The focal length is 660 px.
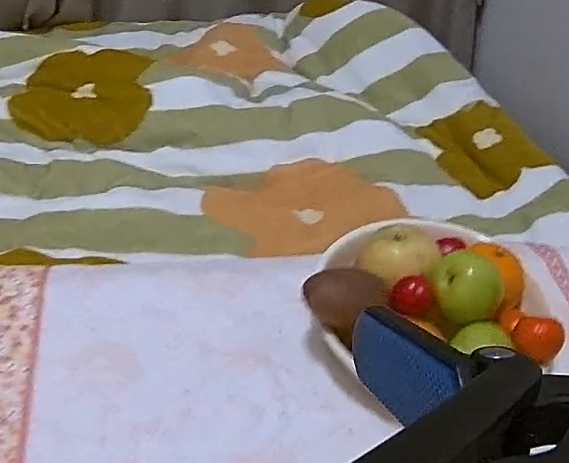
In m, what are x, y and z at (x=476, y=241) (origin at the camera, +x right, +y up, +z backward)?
(0.166, -0.011, -0.550)

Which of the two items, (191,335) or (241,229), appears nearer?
(191,335)

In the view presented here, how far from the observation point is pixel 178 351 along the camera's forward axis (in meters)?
0.469

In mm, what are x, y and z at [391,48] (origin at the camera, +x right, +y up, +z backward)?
(215, 344, -1224)

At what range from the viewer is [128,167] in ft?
3.117

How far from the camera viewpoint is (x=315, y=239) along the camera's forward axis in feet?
2.830

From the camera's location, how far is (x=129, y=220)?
0.846 m

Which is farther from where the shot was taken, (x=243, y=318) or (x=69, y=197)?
(x=69, y=197)

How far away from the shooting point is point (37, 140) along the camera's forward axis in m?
0.998

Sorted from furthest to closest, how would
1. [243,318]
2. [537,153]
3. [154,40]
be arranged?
1. [154,40]
2. [537,153]
3. [243,318]

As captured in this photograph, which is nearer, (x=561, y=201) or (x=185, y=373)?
(x=185, y=373)

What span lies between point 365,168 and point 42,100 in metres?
0.558

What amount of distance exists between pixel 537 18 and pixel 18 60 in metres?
1.100

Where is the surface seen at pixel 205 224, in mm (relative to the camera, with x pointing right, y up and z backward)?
(-103, 9, -858)

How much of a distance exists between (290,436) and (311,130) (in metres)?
0.672

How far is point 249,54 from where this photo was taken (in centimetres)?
127.6

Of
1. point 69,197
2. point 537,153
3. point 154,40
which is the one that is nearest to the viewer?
point 69,197

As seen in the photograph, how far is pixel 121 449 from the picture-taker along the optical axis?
1.302 ft

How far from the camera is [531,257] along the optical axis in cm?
59.3

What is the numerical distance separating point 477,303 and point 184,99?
703 millimetres

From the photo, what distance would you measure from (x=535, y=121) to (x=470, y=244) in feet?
3.213

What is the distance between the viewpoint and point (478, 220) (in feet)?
3.007

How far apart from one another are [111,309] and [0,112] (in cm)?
68.6
